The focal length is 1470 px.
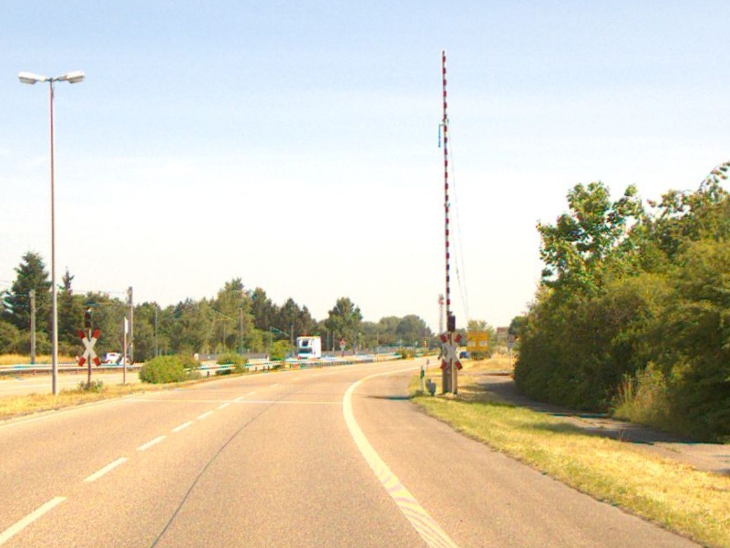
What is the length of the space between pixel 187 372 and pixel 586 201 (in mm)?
29993

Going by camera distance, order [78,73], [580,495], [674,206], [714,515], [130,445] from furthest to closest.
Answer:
[674,206] → [78,73] → [130,445] → [580,495] → [714,515]

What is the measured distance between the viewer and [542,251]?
162ft

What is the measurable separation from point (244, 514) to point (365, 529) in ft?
4.76

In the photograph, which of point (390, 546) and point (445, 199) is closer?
point (390, 546)

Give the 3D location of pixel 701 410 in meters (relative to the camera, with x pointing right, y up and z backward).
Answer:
(7.90, -3.08, -35.15)

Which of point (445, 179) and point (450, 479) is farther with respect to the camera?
point (445, 179)

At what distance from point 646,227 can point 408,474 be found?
38001 mm

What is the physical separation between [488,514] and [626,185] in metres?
37.1

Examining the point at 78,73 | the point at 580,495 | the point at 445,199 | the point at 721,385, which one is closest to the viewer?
the point at 580,495

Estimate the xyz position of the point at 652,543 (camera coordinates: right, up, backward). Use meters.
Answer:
(2.35, -2.11, -12.15)

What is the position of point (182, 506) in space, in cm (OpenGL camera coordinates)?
(-181, -219, -1444)

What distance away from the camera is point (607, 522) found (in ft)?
45.0

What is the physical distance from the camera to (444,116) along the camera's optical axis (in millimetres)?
54074

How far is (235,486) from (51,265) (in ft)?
105

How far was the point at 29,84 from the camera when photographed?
47.7 m

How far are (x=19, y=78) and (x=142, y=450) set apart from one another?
27.7 m

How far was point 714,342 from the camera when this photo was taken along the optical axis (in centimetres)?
3419

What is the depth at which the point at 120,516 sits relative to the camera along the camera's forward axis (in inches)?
527

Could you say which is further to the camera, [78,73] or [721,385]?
[78,73]

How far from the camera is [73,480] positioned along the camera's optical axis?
671 inches

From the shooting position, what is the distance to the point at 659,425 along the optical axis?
125 feet

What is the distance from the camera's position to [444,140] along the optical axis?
5406 centimetres
